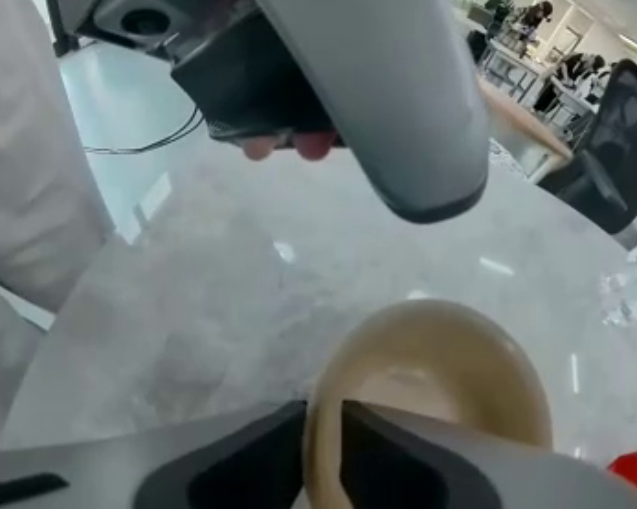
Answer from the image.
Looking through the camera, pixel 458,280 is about 0.193 m away.
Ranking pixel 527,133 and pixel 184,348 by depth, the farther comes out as pixel 527,133.
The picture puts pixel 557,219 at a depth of 0.273 m.
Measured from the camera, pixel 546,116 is 2.765 m away.
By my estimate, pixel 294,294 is 0.162 m from the camera.
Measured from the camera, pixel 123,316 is 0.134 m away.
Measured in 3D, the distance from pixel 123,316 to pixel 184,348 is 0.040 m.
